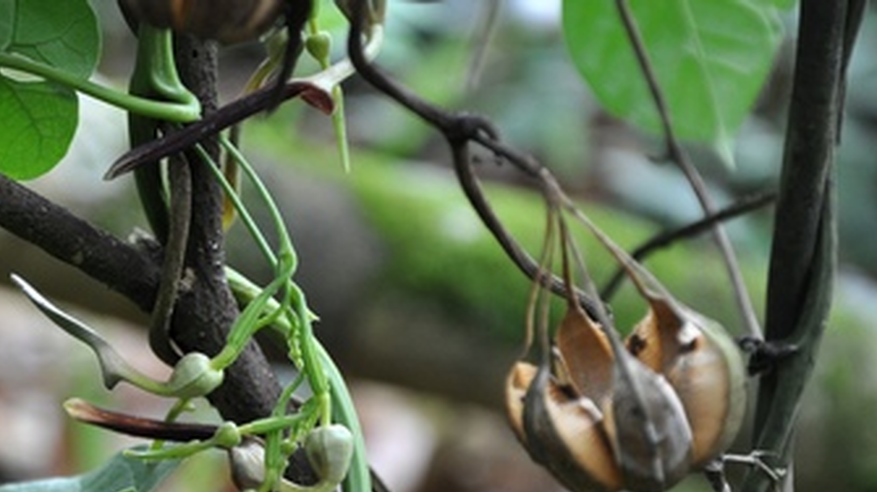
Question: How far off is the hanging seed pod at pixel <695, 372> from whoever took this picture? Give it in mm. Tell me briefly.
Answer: Looking through the camera, the hanging seed pod at pixel <695, 372> is about 372 mm away.

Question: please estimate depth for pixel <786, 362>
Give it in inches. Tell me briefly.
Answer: In this image, the depth of pixel <786, 362> is roughly 17.0 in.

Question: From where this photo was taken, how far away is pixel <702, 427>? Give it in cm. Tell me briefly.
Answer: The z-distance from the camera to pixel <702, 427> is 37.2 cm.

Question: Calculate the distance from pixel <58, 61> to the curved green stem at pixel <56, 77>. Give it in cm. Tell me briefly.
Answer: Going straight from pixel <58, 61> to the curved green stem at pixel <56, 77> covers 1.7 cm.

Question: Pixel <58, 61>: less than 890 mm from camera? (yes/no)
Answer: Yes

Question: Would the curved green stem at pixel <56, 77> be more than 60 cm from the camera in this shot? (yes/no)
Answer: No

